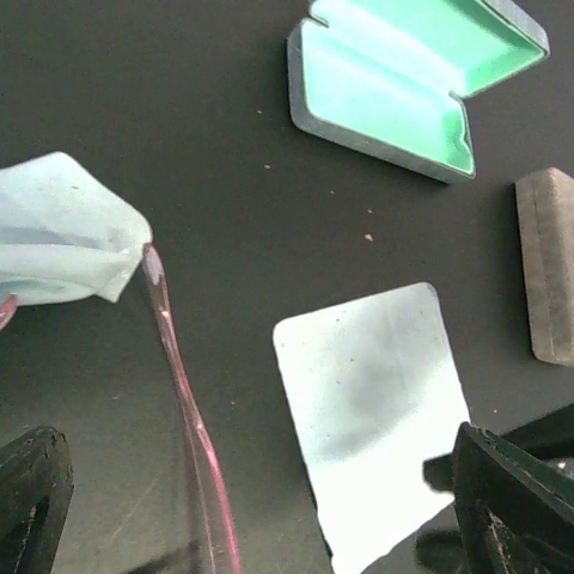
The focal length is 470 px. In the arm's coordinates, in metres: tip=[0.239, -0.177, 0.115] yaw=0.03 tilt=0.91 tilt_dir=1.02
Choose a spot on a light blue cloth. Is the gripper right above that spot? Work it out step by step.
Light blue cloth: pixel (35, 230)
Spot straight below the gripper: (104, 438)
Gap right in the picture: about -0.036 m
Gap up in the picture: about 0.074 m
Picture right, in the arm's axes = (cos(yaw), sin(yaw)) = (cos(0.03), sin(0.03)) = (1.000, 0.030)
Picture up, in the arm's axes = (-sin(yaw), cos(yaw)) = (-0.030, 1.000)
Move = gap right * picture right + gap up * picture up = -0.036 * (1.000, 0.030) + 0.074 * (-0.030, 1.000) = (-0.038, 0.073) m
Target = tip + move = (0.239, -0.177) + (-0.038, 0.073) = (0.201, -0.104) m
Distance to move = sqrt((-0.038)^2 + 0.073^2) = 0.082 m
Lined up (within 0.02 m)? 0.082 >= 0.02, so no
